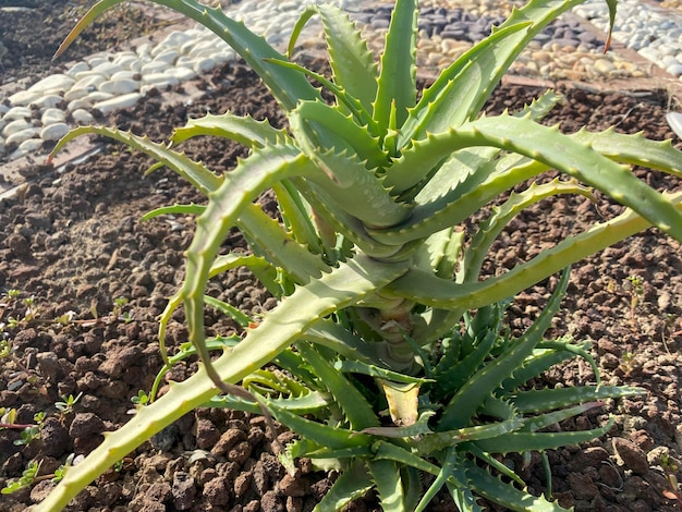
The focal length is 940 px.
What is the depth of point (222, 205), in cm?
66.6
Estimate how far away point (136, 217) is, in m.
1.129
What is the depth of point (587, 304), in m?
1.011
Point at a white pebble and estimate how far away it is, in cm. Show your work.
Position in the image: (118, 102)
Edges: (93, 107), (141, 96)
Size in pixels = sqrt((141 - 93)^2 + (107 - 96)^2) = 49 px
Real size: about 6.9 cm
Distance = focal length * real size / size in pixels = 940 * 6.9 / 49 = 132.4 cm
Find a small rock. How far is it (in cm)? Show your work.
Position in the image: (119, 86)
Edges: (99, 87), (138, 85)
Size in pixels = sqrt((138 - 99)^2 + (87 - 85)^2) = 39 px
Real size: about 5.7 cm
Distance = focal length * real size / size in pixels = 940 * 5.7 / 39 = 137.4 cm
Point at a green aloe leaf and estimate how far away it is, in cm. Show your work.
Position in the image: (499, 367)
Edges: (441, 430), (569, 272)
Size in pixels = sqrt((569 - 441)^2 + (430 - 272)^2) = 203 px
Real size: about 18.0 cm
Distance = focal length * real size / size in pixels = 940 * 18.0 / 203 = 83.3 cm
